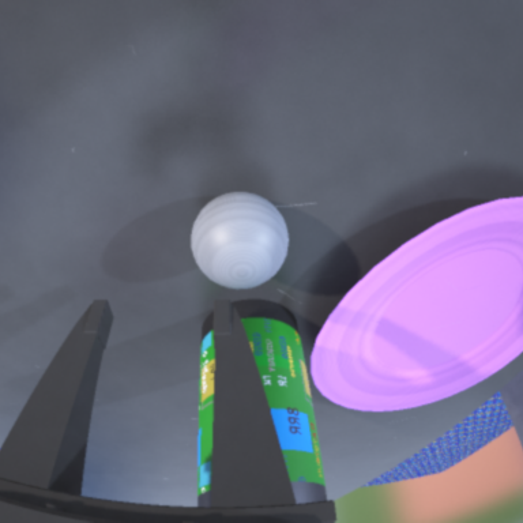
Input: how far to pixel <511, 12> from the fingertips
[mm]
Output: Roughly 209 mm.
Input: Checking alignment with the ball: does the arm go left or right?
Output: Right, I think.
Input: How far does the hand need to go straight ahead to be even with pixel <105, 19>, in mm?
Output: 57 mm along the approach axis.
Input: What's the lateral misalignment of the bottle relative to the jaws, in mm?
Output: It comes to 52 mm right.
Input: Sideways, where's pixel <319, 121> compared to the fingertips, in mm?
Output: Around 65 mm right.
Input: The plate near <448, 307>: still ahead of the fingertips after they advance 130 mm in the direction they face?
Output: no
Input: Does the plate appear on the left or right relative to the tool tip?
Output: It's right for the plate.
